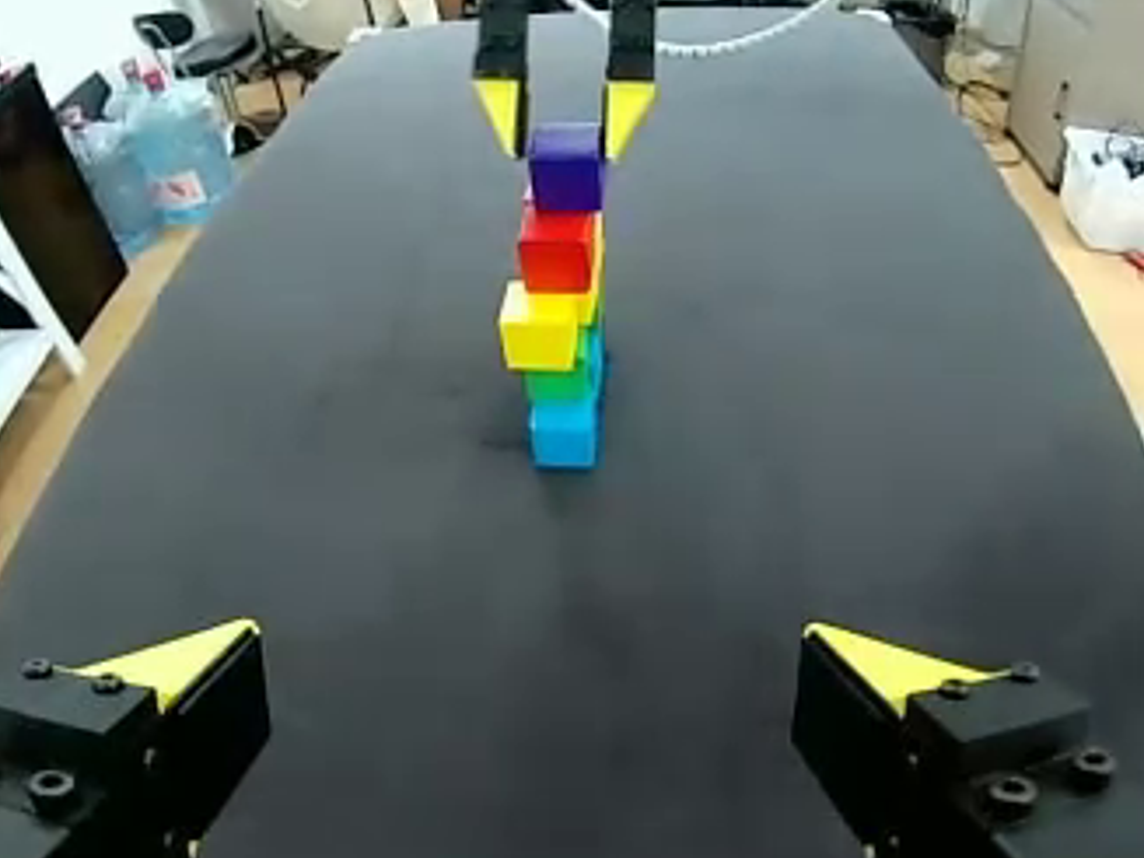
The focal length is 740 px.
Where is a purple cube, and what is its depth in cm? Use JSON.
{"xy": [568, 148], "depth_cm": 31.3}
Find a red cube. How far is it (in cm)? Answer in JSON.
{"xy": [558, 236], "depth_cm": 32.6}
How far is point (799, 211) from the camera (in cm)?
50.6
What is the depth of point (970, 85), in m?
2.23
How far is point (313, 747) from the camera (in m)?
0.28
